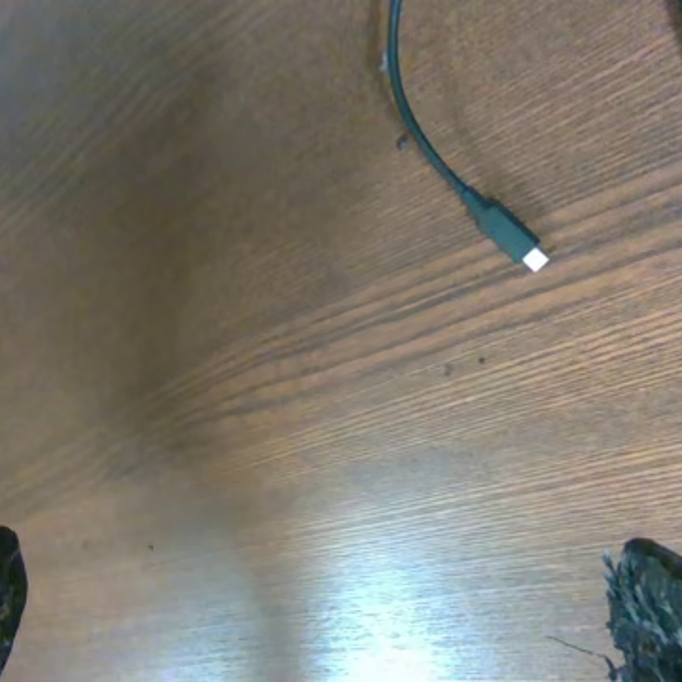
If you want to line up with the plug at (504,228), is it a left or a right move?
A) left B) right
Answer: B) right
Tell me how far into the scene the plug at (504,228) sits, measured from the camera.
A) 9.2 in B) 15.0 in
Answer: A) 9.2 in
